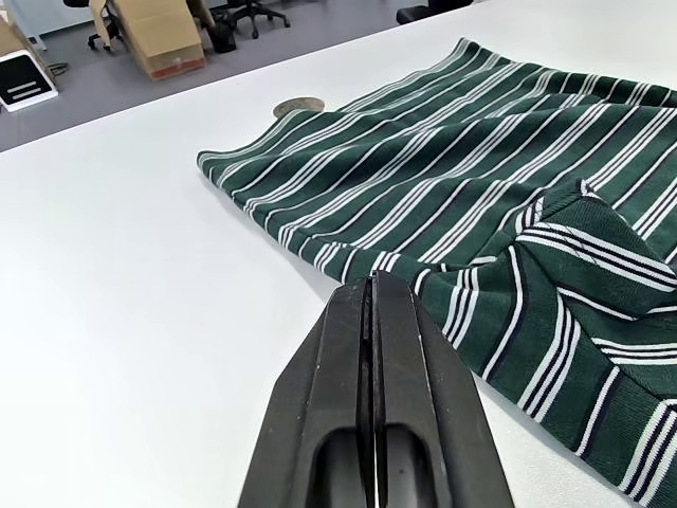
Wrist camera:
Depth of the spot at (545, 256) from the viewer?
14.9 centimetres
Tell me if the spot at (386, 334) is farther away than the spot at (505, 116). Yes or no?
no
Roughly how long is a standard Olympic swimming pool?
50 metres
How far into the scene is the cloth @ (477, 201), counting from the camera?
22.4 centimetres
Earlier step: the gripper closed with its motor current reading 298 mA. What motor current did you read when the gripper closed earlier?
298 mA
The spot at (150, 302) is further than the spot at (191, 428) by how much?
4.6 centimetres
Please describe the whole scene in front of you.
A green fabric with white and dark stripes lies partly rumpled on a white tabletop, with a small round object just beyond its edge. My dark gripper points toward it from the bottom of the view. Behind the table, there are a cardboard box and wheeled chairs on a grey floor.
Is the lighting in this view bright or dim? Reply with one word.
Bright
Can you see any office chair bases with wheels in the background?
Yes, near the top.
